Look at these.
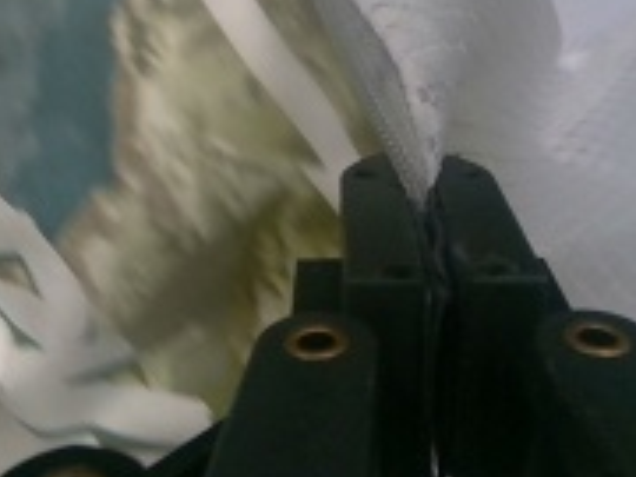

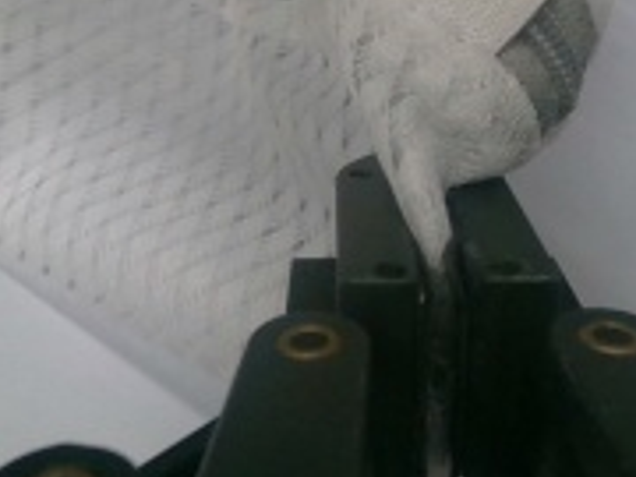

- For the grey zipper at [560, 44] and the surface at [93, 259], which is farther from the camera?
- The surface at [93, 259], it's more distant.
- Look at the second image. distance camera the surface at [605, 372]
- Roughly 65 millimetres.
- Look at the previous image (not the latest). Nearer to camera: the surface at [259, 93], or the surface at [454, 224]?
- Going with the surface at [454, 224].
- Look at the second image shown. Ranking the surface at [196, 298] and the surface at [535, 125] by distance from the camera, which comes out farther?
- Probably the surface at [196, 298].
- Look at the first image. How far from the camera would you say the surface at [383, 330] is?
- Roughly 80 millimetres from the viewpoint.
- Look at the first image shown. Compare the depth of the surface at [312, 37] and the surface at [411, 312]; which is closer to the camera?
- Going with the surface at [411, 312].
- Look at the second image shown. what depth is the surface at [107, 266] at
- The depth is 134 millimetres.
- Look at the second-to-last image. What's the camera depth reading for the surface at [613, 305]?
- About 255 millimetres.
